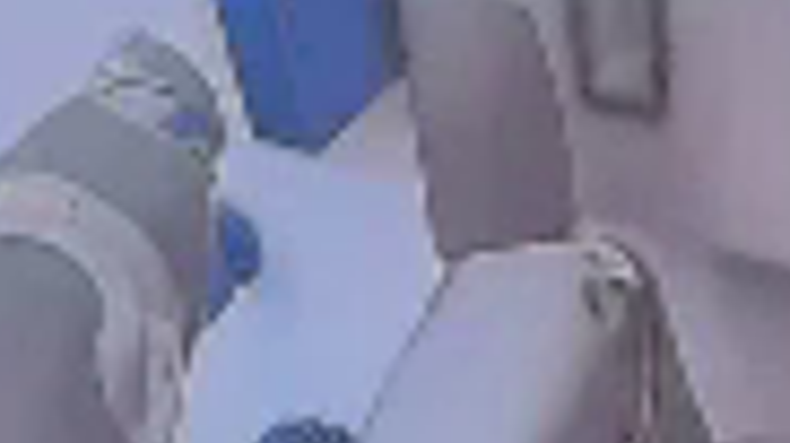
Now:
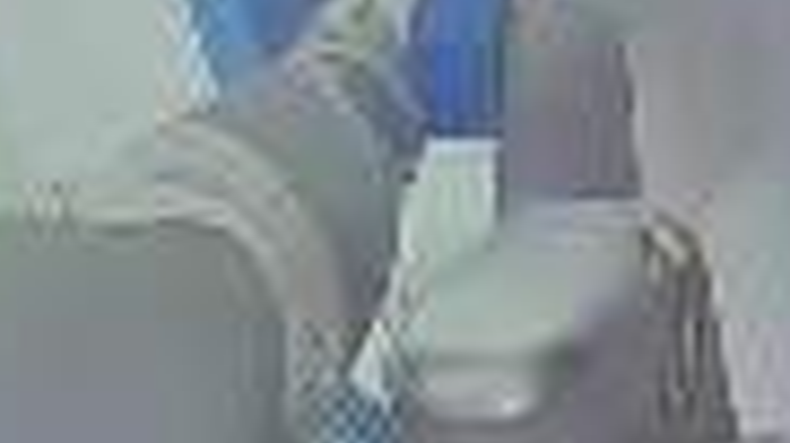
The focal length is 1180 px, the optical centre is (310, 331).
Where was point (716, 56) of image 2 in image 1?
out of view
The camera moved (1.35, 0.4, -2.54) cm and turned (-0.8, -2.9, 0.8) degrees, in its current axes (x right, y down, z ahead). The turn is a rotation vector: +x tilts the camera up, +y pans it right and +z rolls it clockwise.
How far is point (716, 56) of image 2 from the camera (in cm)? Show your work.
In image 1: out of view, so can't triangulate
Depth ≈ 13.5 cm
